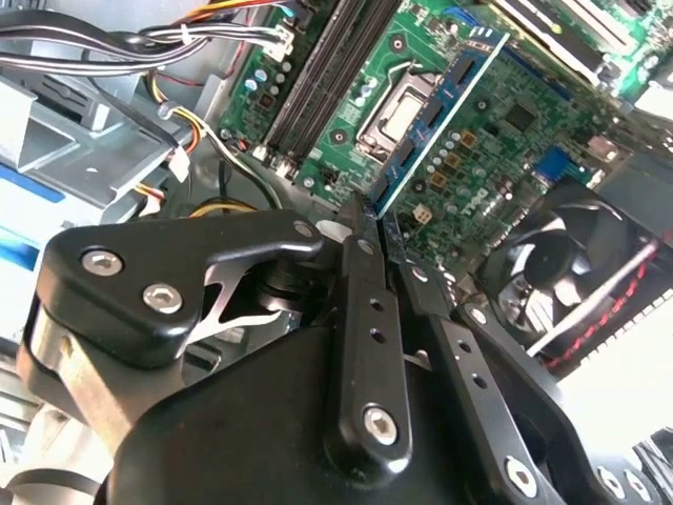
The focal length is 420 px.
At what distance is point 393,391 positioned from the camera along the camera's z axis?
0.241 feet

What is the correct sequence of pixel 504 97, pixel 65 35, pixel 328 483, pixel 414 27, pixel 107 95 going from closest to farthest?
pixel 328 483 < pixel 65 35 < pixel 107 95 < pixel 414 27 < pixel 504 97

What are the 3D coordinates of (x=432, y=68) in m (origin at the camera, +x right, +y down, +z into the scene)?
(0.068, -0.125, 0.288)

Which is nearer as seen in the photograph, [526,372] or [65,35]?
[526,372]

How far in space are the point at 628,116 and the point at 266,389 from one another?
0.869 feet

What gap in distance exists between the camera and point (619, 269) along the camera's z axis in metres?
0.203

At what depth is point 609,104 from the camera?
0.760 ft

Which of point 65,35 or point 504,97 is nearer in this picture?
point 65,35

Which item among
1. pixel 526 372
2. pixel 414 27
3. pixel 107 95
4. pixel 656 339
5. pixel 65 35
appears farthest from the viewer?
pixel 656 339

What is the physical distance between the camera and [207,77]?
304 mm

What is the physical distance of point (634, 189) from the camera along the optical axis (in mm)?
258

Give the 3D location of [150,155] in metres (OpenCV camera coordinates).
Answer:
(-0.104, -0.053, 0.233)

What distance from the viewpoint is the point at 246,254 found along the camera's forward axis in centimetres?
9.8

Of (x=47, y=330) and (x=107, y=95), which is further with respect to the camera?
(x=107, y=95)

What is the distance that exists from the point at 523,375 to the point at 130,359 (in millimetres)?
89

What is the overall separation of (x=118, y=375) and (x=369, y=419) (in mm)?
43

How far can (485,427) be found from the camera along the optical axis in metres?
0.073

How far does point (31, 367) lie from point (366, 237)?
94mm

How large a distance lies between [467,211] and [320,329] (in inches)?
10.98

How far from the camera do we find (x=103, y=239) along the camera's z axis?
80 millimetres

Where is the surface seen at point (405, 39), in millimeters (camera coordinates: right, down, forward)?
(47, -141, 278)

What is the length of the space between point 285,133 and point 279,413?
0.263 meters

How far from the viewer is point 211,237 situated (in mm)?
96
